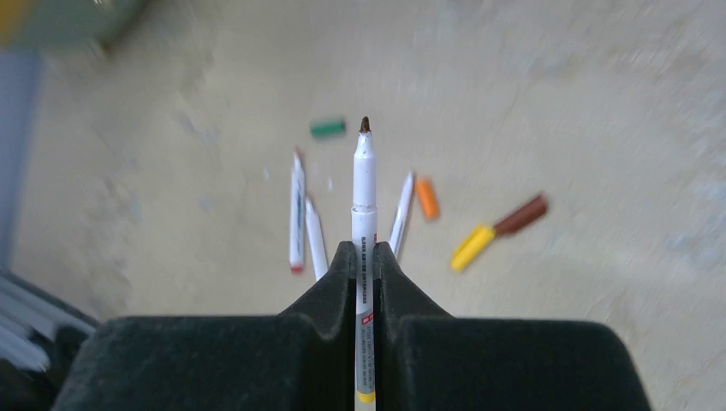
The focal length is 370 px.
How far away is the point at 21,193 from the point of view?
20.40 inches

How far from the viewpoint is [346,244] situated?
141 mm

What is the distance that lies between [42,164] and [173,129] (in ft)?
0.821

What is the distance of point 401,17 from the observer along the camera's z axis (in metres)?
0.314

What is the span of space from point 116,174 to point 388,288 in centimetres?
47.1

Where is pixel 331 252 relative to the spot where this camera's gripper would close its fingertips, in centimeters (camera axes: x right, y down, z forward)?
(-3.3, 2.1, 18.3)

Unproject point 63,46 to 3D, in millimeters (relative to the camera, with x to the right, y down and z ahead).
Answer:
(-338, -181, 402)

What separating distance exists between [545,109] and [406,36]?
0.130m

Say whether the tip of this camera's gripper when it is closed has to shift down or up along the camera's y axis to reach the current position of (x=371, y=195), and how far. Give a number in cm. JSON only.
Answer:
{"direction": "up", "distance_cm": 2.1}

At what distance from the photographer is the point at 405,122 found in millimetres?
311

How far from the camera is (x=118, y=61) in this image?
1.473ft

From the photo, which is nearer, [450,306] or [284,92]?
[450,306]

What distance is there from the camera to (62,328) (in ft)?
1.486

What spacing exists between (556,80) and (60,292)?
2.022 ft

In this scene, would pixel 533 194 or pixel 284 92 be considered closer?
pixel 533 194

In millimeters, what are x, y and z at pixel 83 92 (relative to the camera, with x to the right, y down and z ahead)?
(-370, -152, 472)

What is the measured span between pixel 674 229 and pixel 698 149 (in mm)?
54

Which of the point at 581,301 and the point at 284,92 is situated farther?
the point at 284,92

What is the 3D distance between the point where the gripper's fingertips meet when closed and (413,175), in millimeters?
166

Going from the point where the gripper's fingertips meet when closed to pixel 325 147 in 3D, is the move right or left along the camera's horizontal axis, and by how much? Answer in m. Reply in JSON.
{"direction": "left", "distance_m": 0.039}

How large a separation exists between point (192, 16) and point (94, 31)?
11.1 centimetres

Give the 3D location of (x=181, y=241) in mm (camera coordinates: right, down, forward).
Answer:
(-205, 34, 400)

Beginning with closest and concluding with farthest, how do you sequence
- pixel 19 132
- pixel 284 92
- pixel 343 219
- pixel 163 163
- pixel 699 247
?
pixel 699 247 → pixel 343 219 → pixel 284 92 → pixel 163 163 → pixel 19 132

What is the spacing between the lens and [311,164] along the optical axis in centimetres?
34.3

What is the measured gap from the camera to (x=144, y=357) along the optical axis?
0.106ft

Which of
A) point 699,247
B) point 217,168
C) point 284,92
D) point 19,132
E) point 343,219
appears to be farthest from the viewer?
point 19,132

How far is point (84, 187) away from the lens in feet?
1.530
